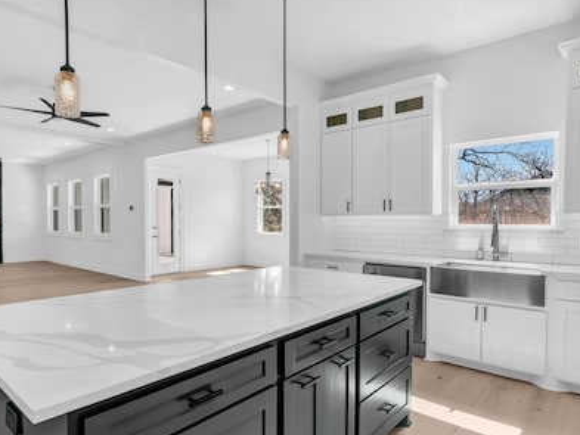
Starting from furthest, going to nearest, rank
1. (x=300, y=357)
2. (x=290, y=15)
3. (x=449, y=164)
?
(x=449, y=164) > (x=290, y=15) > (x=300, y=357)

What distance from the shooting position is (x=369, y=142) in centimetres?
433

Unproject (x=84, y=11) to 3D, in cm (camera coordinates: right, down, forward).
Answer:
(-130, -130, 253)

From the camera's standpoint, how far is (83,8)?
8.29ft

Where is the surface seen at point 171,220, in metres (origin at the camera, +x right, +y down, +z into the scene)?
(-2.64, 0.07, 8.96)

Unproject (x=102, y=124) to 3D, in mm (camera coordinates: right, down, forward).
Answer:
(-3072, -1511, 6524)

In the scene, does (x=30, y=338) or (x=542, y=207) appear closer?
(x=30, y=338)

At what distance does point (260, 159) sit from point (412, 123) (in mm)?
5957

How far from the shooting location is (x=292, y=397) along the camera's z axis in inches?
60.3

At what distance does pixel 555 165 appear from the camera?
12.5 feet

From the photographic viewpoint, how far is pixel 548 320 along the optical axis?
3253 millimetres

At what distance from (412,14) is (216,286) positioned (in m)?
2.68

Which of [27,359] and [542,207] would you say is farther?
[542,207]

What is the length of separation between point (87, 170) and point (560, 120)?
8.62 metres

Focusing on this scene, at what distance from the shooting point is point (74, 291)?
20.8ft

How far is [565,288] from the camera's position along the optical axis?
3197 millimetres

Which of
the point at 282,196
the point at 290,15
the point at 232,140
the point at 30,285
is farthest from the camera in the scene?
the point at 282,196

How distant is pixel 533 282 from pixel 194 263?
7.02 metres

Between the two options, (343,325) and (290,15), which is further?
(290,15)

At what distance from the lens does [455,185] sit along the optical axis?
13.9 ft

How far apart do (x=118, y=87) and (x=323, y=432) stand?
4.44 meters

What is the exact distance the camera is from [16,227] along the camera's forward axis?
10.2 m

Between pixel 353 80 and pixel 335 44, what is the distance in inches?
34.2
